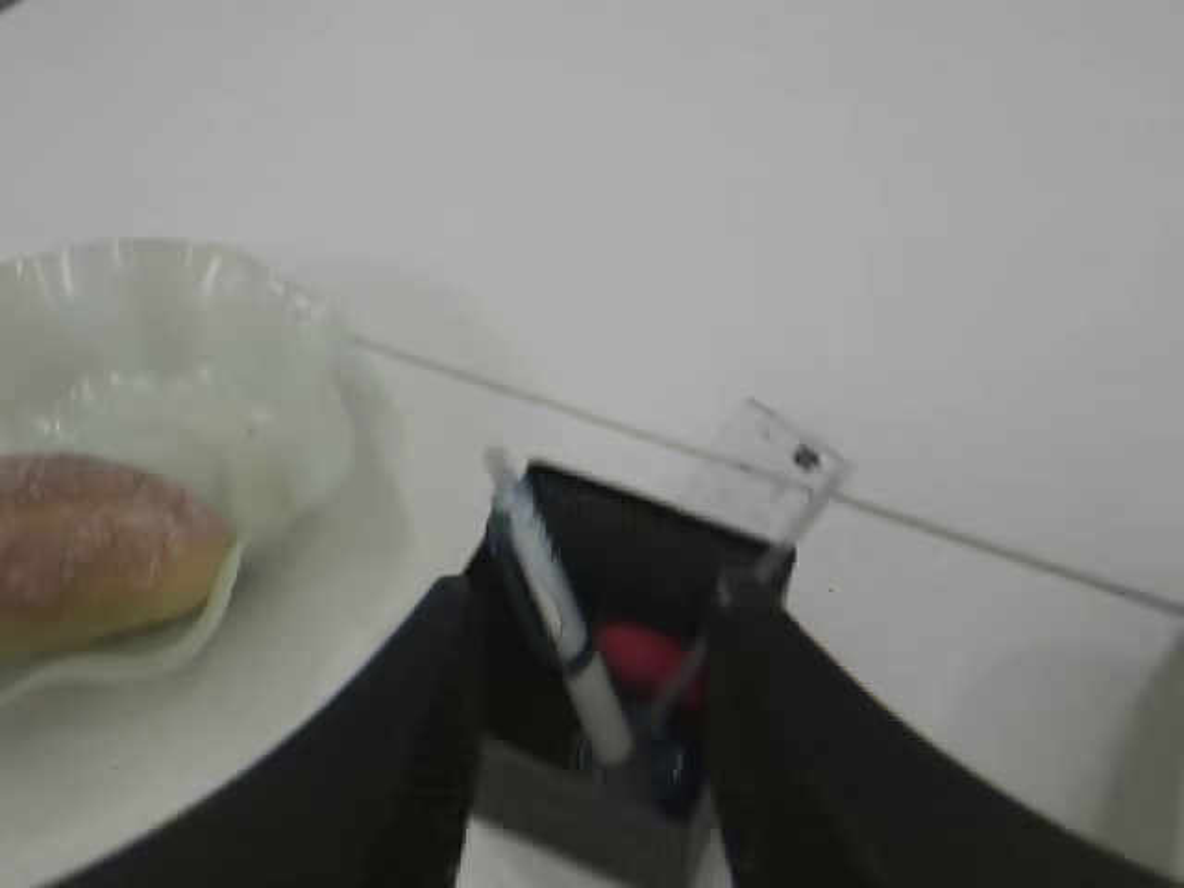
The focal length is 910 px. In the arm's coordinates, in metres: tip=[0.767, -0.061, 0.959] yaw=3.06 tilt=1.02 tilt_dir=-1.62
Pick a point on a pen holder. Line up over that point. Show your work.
Pen holder: at (642, 563)
Spot straight below the gripper: (612, 840)
Gap right in the image ≈ 0.011 m
Gap up in the image ≈ 0.057 m
Image right, in the arm's axes = (cos(yaw), sin(yaw)) = (cos(3.06), sin(3.06)) = (-0.997, 0.082)
Image up, in the arm's axes = (-sin(yaw), cos(yaw)) = (-0.082, -0.997)
Move = gap right × image right + gap up × image up = 0.011 × (-0.997, 0.082) + 0.057 × (-0.082, -0.997) = (-0.016, -0.056) m
Goal = tip + move = (0.767, -0.061) + (-0.016, -0.056) = (0.751, -0.117) m
Distance to move = √((-0.016)² + (-0.056)²) = 0.058 m
Lined up already (within 0.02 m)? 0.058 ≥ 0.02, so no
